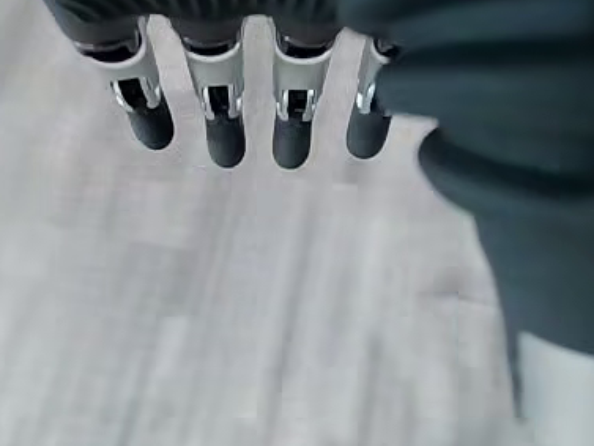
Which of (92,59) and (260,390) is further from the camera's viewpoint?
(260,390)

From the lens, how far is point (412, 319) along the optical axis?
531mm

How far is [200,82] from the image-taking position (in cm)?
14.1

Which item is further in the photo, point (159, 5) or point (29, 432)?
point (29, 432)

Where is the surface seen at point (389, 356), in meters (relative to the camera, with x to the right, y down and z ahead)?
(0.096, 0.140, 0.523)

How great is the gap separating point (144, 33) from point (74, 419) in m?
0.534

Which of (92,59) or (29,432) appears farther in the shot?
(29,432)

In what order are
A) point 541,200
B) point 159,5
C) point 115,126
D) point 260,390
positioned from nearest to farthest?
1. point 541,200
2. point 159,5
3. point 260,390
4. point 115,126

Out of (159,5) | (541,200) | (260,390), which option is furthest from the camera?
(260,390)

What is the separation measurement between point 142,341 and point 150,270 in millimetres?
81

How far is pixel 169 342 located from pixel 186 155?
229 mm

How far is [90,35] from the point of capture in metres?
0.091

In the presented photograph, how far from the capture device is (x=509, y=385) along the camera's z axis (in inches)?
20.00

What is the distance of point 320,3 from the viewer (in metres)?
0.073

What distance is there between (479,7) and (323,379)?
505 millimetres

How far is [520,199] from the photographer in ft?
0.196

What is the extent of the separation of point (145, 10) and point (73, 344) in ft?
1.807

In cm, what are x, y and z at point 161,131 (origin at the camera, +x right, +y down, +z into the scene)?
(-4.9, -3.3, 17.4)

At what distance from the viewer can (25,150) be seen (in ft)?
2.069

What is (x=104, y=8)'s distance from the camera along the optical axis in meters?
0.079

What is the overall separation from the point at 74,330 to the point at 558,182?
1.928 ft

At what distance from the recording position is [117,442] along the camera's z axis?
20.31 inches

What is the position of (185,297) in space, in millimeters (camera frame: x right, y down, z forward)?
(-129, 85, 557)
